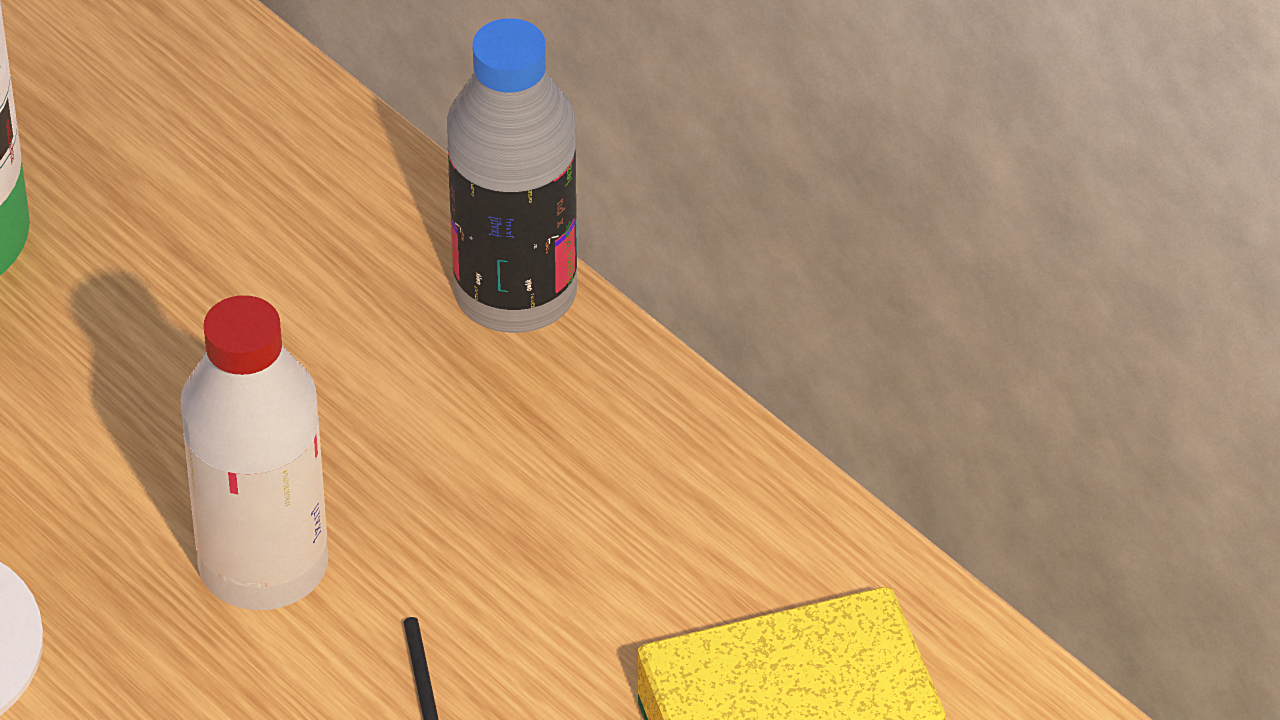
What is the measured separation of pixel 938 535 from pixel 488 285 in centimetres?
60.2

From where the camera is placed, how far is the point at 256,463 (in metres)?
1.94

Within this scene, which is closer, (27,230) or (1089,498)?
(27,230)

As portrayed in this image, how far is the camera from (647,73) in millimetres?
2604

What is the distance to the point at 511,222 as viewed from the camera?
205.5cm

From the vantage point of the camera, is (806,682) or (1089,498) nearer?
(806,682)

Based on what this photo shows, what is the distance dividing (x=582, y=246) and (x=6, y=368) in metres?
0.71

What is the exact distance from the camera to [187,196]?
2160mm

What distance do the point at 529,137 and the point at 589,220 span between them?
71.7cm

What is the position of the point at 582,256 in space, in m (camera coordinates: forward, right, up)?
(2.772, -0.032, 0.058)

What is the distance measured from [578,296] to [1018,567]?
1.752 feet

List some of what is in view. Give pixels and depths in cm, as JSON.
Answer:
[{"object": "bottle", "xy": [512, 184], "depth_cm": 203.7}]

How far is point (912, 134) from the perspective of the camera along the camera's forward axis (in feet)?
7.99

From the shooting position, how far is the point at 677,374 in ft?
6.87

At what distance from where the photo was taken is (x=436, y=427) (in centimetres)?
207.4

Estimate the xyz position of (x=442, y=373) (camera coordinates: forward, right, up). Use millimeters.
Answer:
(2093, -84, -6)

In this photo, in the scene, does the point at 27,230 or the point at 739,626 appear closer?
the point at 739,626

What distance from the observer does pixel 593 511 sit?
2.04 meters
